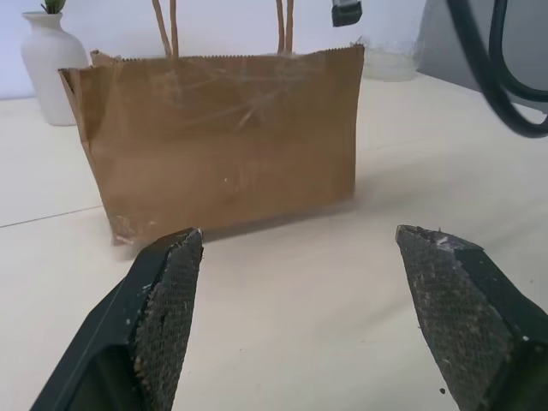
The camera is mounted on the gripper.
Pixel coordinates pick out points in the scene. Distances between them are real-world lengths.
Prompt: How far is the spot at pixel 81,86 away from the spot at pixel 293,152?
Response: 151 mm.

Prompt: The spot at pixel 219,171 — depth?
Response: 253 mm.

Prompt: depth of the spot at pixel 293,152
Response: 270 mm.

Prompt: Camera distance of the spot at pixel 303,226?
Response: 303 mm.

Prompt: Let me know the depth of the spot at pixel 425,282.
Response: 85 mm.

